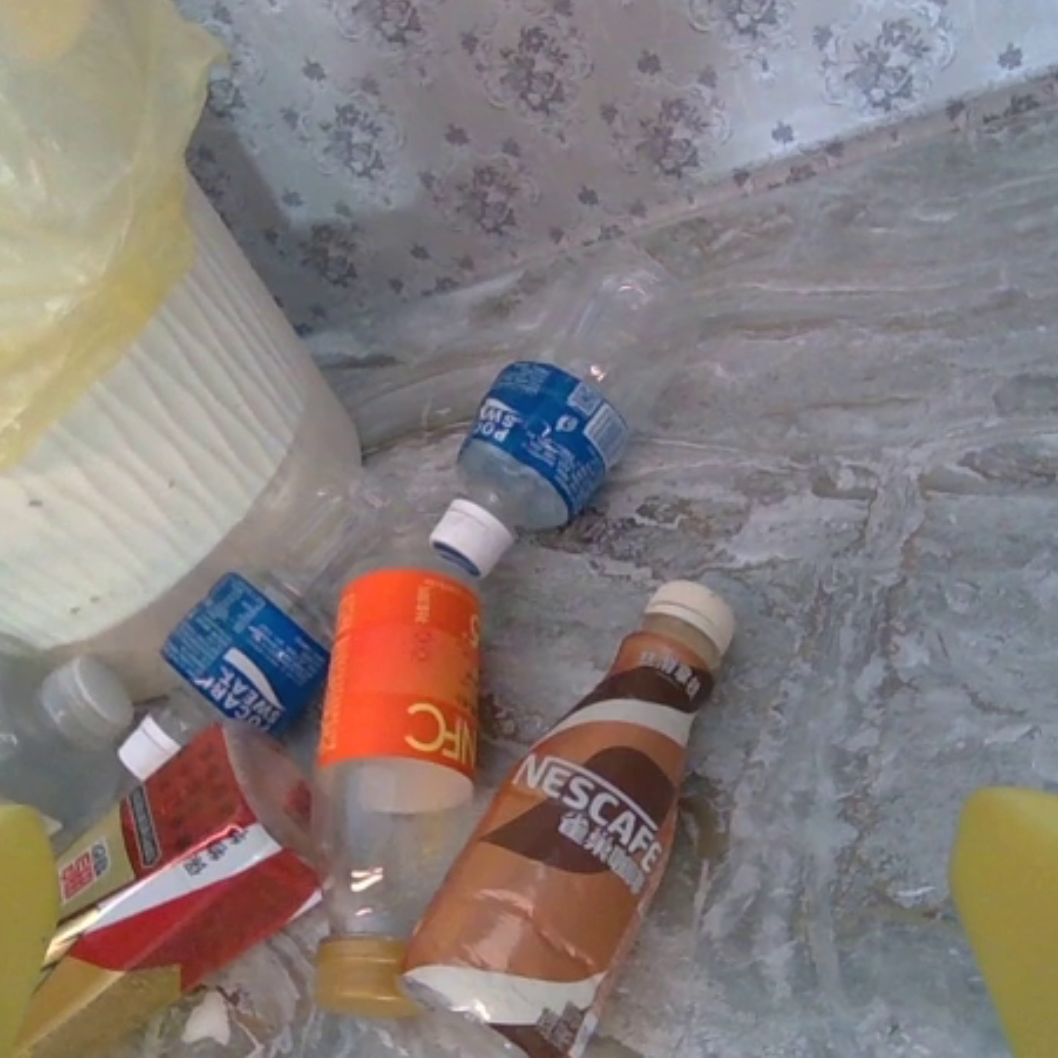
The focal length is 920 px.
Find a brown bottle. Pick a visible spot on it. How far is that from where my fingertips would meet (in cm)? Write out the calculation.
Where the fingertips would meet: at (503, 842), depth ≈ 9.3 cm
Brown bottle: at (519, 946), depth ≈ 25.0 cm
Ahead = object depth - fingertip depth = 25.0 - 9.3 = 15.7 cm
Right of the fingertips ≈ 0.6 cm
Down from the fingertips ≈ 8.8 cm
Straight-line distance = √(ahead² + right² + down²) = √(15.7² + 0.6² + 8.8²) = 18.0 cm
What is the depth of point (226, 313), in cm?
40.2
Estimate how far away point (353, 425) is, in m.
0.514
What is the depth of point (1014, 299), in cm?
39.1
